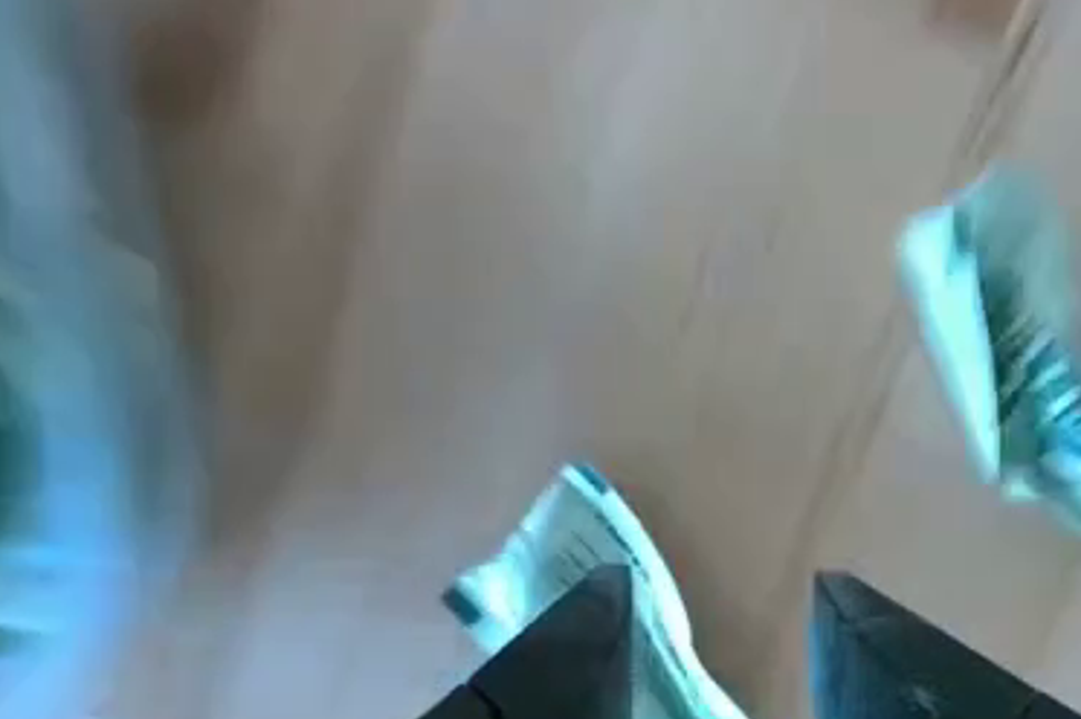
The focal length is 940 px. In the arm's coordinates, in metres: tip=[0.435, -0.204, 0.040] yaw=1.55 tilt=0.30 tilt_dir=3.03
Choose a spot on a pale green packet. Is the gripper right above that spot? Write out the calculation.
Pale green packet: pixel (983, 247)
Spot straight below the gripper: (711, 577)
Error right in the image ≈ 0.038 m
Error up in the image ≈ 0.048 m
Image right, in the arm's axes = (cos(yaw), sin(yaw)) = (cos(1.55), sin(1.55)) = (0.021, 1.000)
Image up, in the arm's axes = (-sin(yaw), cos(yaw)) = (-1.000, 0.021)
Move = error right · image right + error up · image up = 0.038 · (0.021, 1.000) + 0.048 · (-1.000, 0.021) = (-0.047, 0.039) m
New position = tip + move = (0.435, -0.204) + (-0.047, 0.039) = (0.388, -0.165) m
Length of the move = √((-0.047)² + 0.039²) = 0.061 m
Lined up (within 0.02 m)? 0.061 ≥ 0.02, so no
